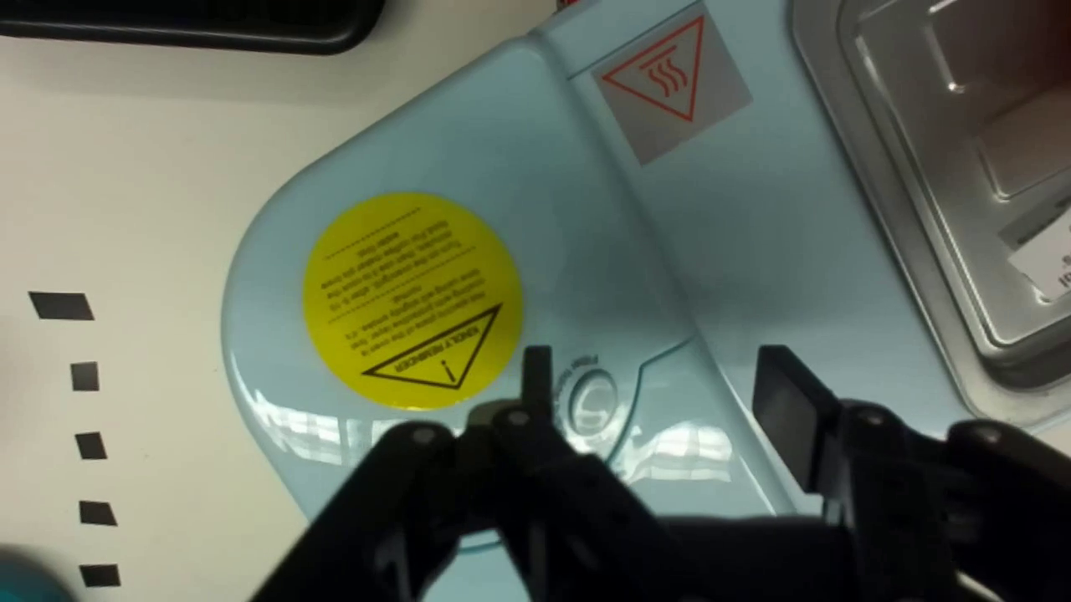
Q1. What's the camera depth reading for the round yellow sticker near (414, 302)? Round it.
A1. It's 18 cm away.

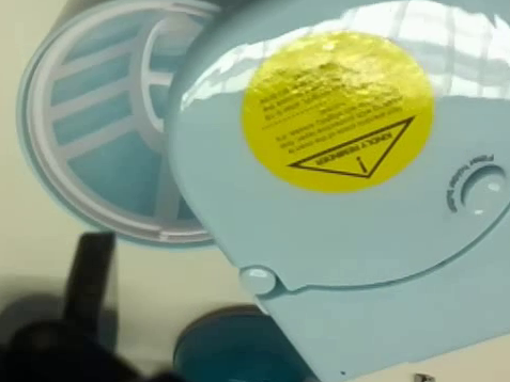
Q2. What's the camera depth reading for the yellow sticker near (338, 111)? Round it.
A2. It's 27 cm away.

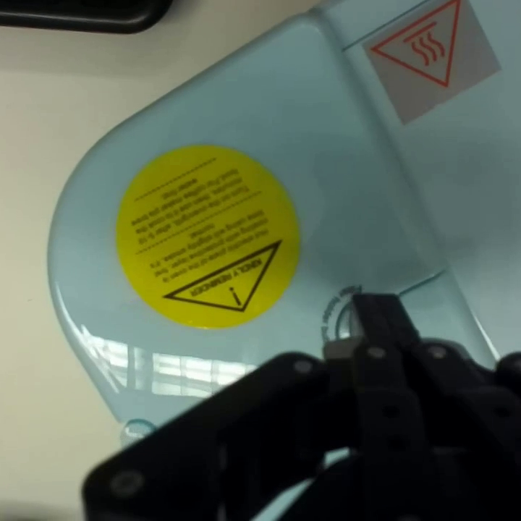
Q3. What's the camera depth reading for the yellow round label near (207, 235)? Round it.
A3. It's 18 cm away.

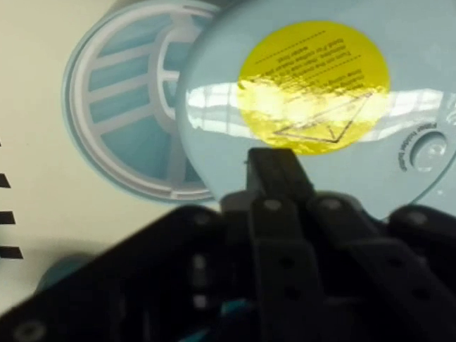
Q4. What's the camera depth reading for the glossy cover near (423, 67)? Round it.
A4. It's 21 cm away.

